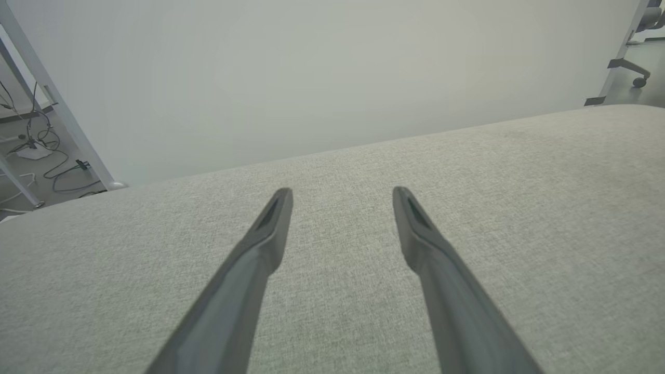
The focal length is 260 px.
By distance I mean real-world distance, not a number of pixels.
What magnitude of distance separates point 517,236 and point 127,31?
58.1cm

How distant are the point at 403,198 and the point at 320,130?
18.34 inches

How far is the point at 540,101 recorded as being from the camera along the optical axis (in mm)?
586

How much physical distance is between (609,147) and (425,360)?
33.2 centimetres

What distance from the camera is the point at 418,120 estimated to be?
565 mm

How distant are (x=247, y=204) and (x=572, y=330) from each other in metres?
0.240

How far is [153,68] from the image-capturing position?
432mm

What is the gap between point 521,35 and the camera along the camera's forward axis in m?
0.495

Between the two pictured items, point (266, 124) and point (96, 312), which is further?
point (266, 124)

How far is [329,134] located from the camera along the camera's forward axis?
0.551m

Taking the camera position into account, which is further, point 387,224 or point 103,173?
point 103,173

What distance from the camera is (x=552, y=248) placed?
16.6cm

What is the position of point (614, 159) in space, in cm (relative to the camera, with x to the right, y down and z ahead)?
(29.3, -1.8, 25.0)

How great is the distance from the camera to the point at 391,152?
1.018ft

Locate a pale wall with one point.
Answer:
(312,77)

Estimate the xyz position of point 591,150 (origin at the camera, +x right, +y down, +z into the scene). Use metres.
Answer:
(0.288, -0.031, 0.270)

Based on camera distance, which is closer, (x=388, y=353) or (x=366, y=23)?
(x=388, y=353)

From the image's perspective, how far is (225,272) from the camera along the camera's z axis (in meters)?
0.066
